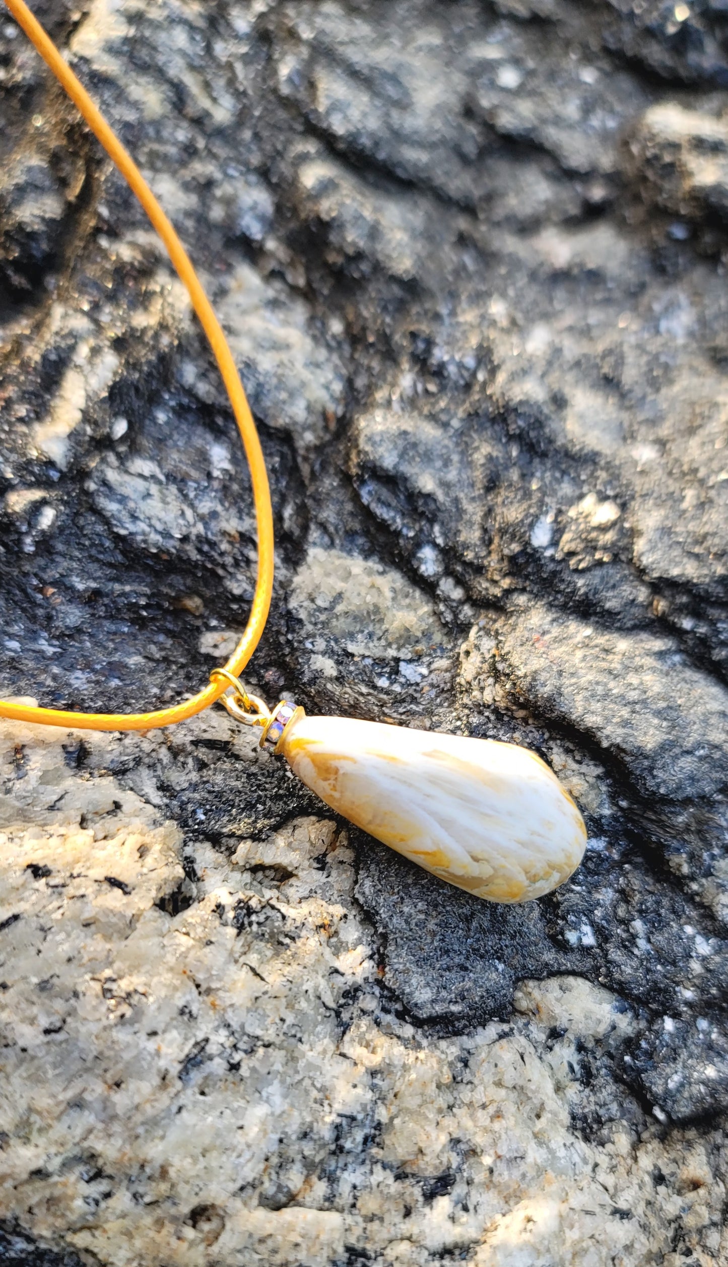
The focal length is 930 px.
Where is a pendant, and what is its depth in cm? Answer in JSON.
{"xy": [435, 797], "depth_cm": 10.7}
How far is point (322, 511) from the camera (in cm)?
12.8
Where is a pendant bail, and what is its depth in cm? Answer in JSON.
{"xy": [256, 710], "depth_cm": 11.6}
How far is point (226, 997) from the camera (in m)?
0.098
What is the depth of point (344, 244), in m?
0.131
